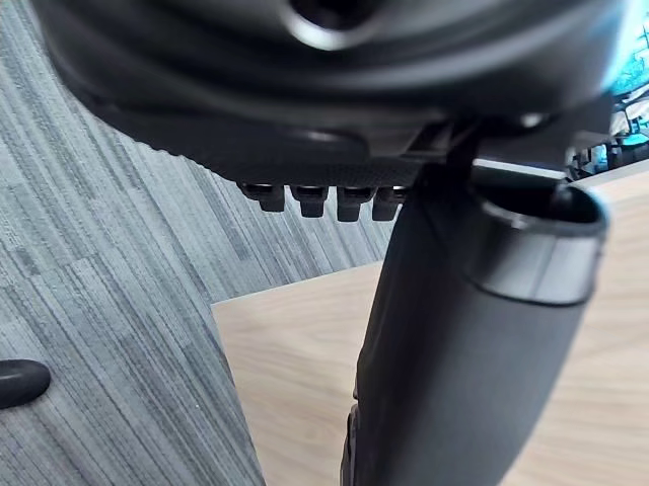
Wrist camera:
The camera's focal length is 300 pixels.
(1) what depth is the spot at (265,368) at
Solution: Its depth is about 49.4 centimeters.
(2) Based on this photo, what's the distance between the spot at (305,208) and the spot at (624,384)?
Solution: Around 20.3 centimeters, point to point.
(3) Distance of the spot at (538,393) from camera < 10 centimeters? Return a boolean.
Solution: true
